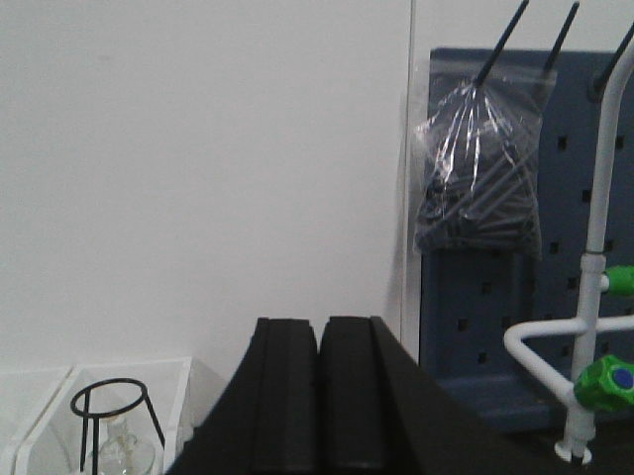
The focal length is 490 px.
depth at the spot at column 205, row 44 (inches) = 25.5
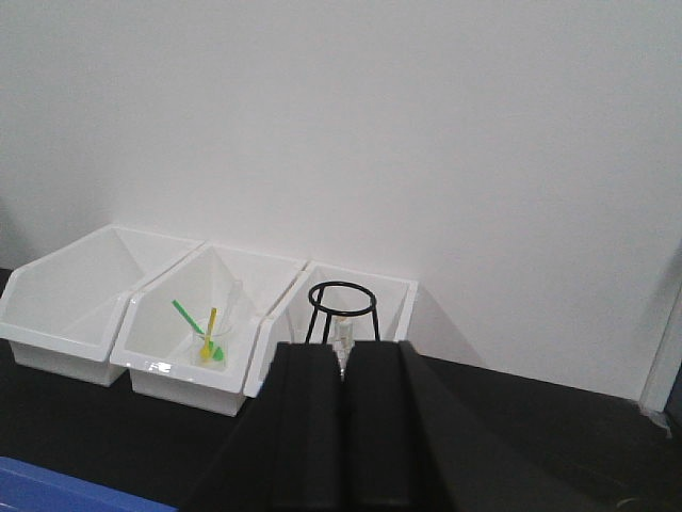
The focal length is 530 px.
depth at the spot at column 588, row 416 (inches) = 26.6
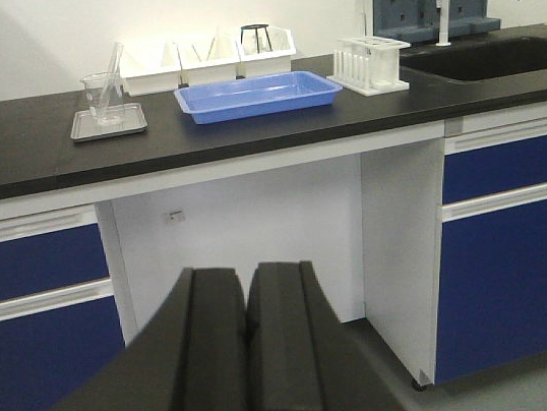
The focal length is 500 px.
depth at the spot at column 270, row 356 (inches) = 3.4
